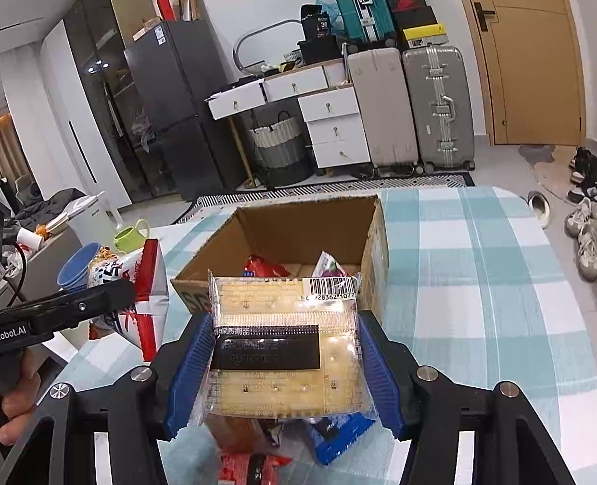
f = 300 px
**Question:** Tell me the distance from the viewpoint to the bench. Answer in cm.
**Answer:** I don't see any bench in this image.

**Question:** Let me know the depth of the spot at pixel (312, 135). Answer in cm.
**Answer:** around 192.7 centimetres

**Question:** Does the spot at pixel (83, 205) or the blue wrapper sit farther from the camera?
**Answer:** the spot at pixel (83, 205)

**Question:** Which is more close to camera, the spot at pixel (255, 249) or the spot at pixel (201, 163)?
**Answer:** the spot at pixel (255, 249)

